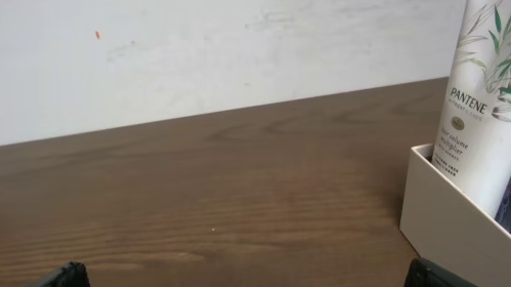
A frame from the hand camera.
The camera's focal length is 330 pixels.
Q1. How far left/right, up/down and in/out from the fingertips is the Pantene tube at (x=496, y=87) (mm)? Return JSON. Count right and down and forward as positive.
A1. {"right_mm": 151, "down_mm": -25, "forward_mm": 122}

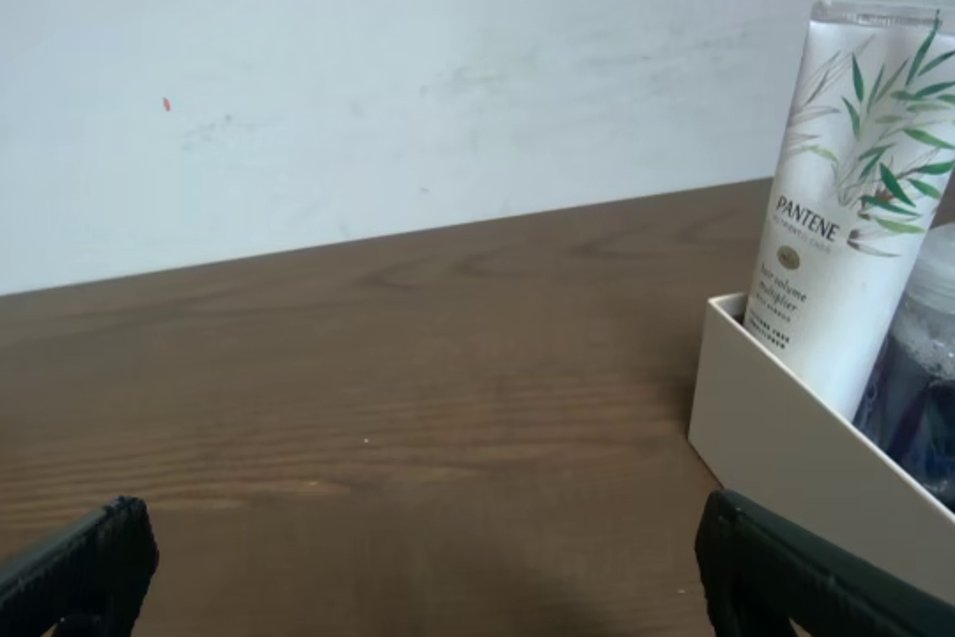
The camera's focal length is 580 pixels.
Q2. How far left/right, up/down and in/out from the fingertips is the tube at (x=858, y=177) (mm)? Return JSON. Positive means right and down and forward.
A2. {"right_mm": 151, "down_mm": -31, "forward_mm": 123}

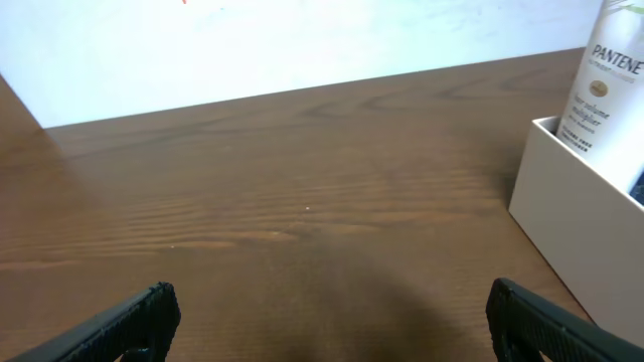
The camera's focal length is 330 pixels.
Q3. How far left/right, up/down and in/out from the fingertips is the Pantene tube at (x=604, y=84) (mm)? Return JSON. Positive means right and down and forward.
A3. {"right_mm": 157, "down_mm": -41, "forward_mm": 116}

